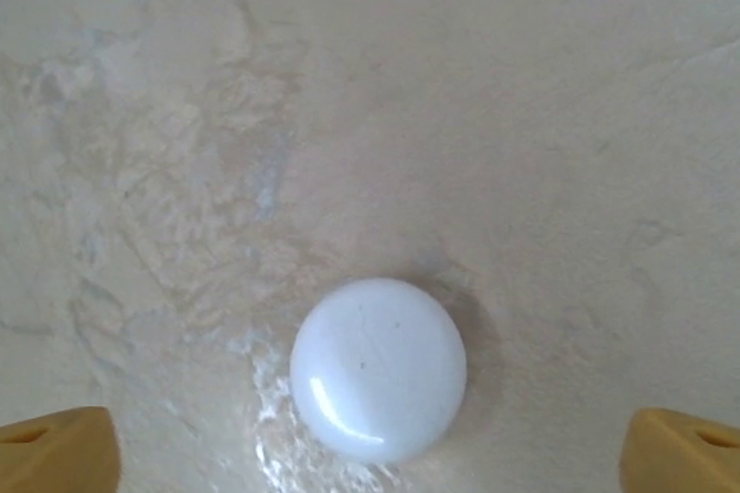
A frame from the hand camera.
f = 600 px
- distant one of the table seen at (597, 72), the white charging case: the table
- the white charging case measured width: 4.8 centimeters
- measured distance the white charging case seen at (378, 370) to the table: 11.1 centimeters
